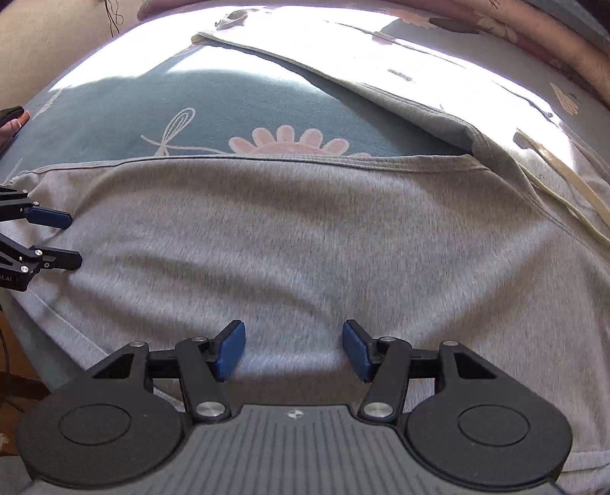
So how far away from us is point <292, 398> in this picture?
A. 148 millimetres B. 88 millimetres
A. 148 millimetres
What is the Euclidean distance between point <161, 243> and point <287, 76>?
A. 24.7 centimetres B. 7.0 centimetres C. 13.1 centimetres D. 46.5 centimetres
A. 24.7 centimetres
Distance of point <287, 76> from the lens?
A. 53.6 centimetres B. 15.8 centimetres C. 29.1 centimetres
C. 29.1 centimetres
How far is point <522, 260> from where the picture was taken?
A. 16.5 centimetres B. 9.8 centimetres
A. 16.5 centimetres
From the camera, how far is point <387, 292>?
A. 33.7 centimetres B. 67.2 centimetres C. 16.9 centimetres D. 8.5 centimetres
C. 16.9 centimetres
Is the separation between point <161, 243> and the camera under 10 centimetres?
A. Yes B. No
B. No
